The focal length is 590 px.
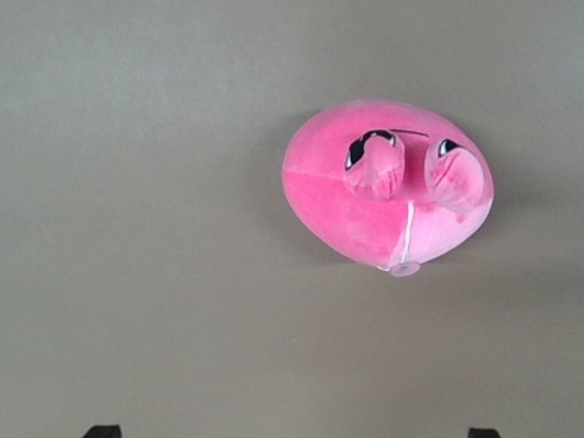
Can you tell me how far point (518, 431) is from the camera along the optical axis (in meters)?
0.629

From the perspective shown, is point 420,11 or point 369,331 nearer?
point 420,11

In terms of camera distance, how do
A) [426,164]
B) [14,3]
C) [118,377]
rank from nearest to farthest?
[426,164] → [14,3] → [118,377]

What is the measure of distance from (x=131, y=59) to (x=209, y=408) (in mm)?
387

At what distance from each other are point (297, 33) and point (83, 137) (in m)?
0.247

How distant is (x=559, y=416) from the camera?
2.038ft

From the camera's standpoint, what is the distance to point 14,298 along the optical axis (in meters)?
0.664

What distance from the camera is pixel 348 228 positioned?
1.606 ft

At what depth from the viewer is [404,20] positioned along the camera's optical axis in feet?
1.882

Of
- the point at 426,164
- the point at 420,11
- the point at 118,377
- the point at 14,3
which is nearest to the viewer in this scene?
the point at 426,164

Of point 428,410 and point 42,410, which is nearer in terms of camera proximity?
point 428,410

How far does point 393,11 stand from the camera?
1.881 feet

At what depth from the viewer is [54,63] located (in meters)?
0.617

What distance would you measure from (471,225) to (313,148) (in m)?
0.148

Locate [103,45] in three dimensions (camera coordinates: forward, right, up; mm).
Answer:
(609, -190, 174)

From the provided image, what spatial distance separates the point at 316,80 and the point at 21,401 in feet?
1.623

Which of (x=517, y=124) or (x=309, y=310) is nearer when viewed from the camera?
(x=517, y=124)

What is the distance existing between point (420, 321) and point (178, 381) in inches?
11.01

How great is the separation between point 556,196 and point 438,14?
0.219 m

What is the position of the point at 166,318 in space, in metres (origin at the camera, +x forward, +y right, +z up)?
(0.650, -0.138, -0.110)

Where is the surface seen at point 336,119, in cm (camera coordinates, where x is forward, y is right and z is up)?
(49.4, 3.8, 8.3)

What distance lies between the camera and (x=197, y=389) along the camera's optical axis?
65.9 cm

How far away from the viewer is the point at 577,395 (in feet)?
2.018
